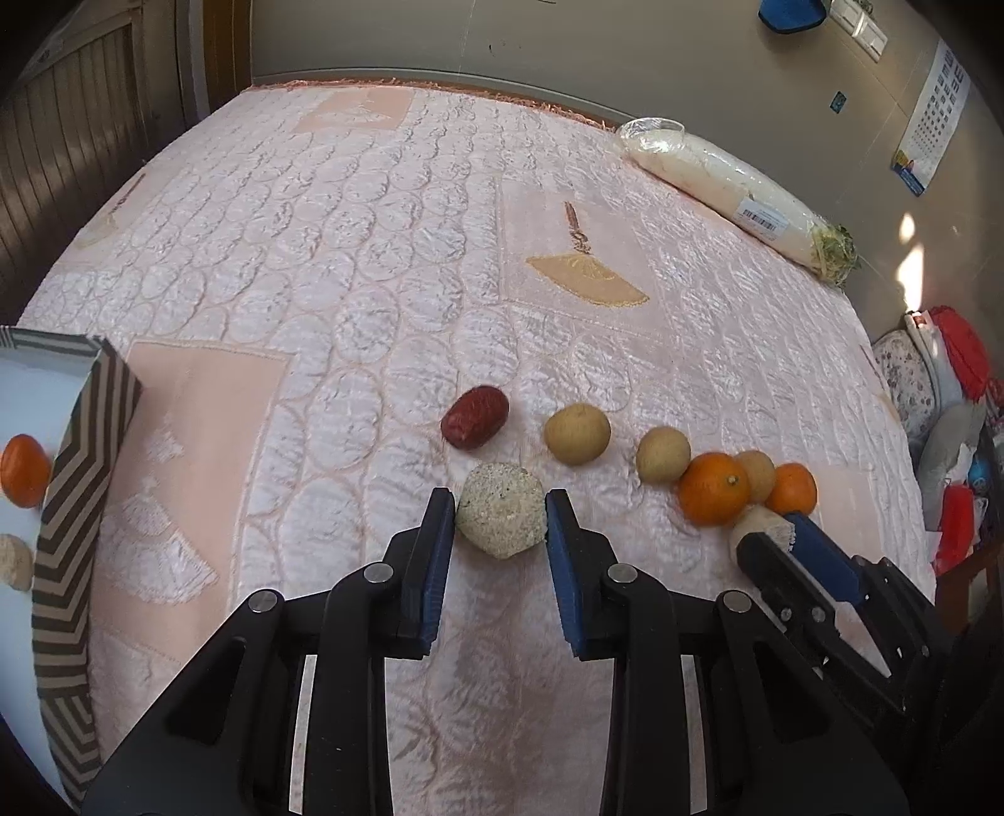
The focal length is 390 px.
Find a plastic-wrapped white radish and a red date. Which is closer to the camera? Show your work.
Plastic-wrapped white radish: at (684, 160), depth: about 28.2 cm
Red date: at (479, 415), depth: about 13.8 cm
Depths: 13.8 < 28.2
Closer to the camera: red date
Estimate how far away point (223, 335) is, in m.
0.144
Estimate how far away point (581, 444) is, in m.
0.139
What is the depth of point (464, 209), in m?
0.221
